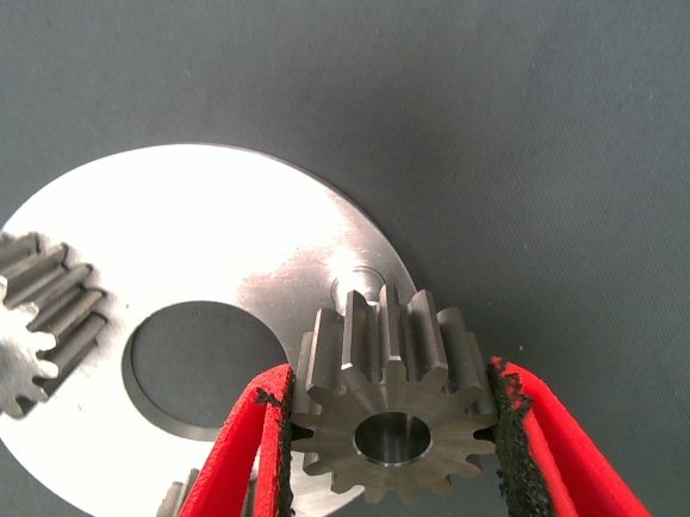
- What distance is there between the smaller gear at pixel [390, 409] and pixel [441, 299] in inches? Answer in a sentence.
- Measured point to point, the smaller gear at pixel [390, 409] and pixel [441, 299] are 2.6 inches apart.
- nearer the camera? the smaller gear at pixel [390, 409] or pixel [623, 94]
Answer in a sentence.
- Between pixel [623, 94] and the smaller gear at pixel [390, 409], the nearer to the camera turns out to be the smaller gear at pixel [390, 409].
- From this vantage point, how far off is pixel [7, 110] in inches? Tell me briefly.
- The distance between the lens and pixel [7, 110] is 4.7 inches.
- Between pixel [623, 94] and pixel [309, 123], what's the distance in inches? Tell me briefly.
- Pixel [623, 94] and pixel [309, 123] are 3.7 inches apart.
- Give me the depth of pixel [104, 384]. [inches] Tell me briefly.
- Pixel [104, 384] appears at a camera distance of 5.6 inches.
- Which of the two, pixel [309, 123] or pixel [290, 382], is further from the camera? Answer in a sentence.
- Between pixel [309, 123] and pixel [290, 382], the object deeper in the scene is pixel [309, 123].
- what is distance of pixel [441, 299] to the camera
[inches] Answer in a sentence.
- The estimated depth of pixel [441, 299] from the camera is 5.7 inches.
